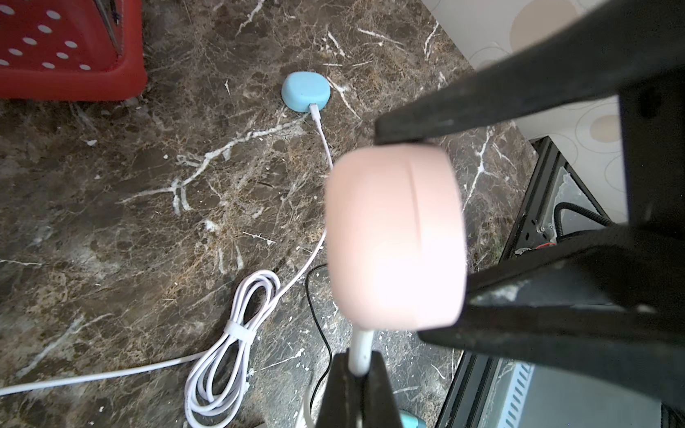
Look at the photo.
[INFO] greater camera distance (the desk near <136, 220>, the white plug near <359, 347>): desk
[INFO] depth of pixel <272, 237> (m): 0.305
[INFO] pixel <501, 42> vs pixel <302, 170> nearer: pixel <302, 170>
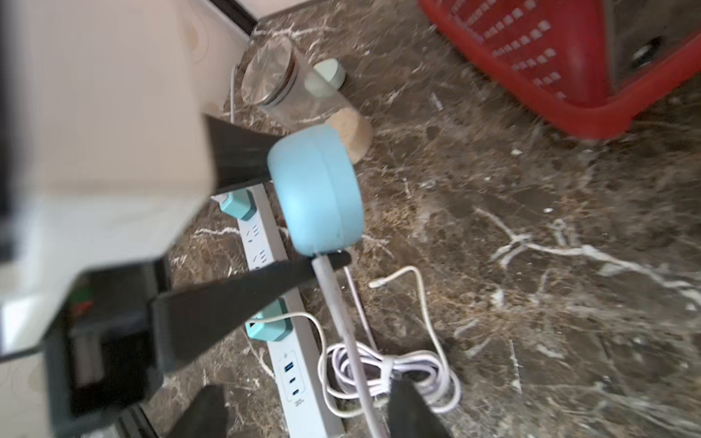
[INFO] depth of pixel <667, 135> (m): 0.273
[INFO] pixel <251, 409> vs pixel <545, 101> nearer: pixel <545, 101>
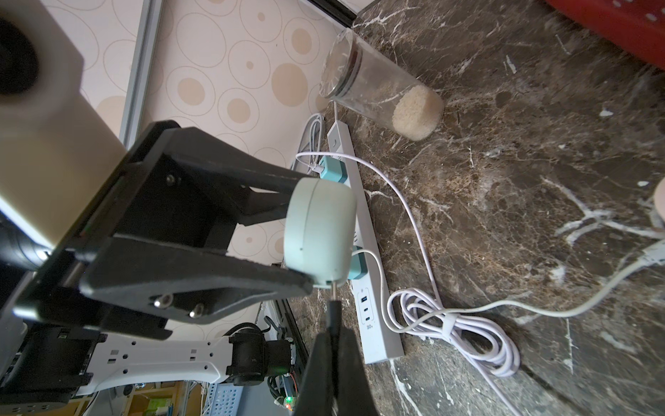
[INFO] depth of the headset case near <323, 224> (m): 0.091
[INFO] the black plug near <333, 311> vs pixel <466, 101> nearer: black plug near <333, 311>
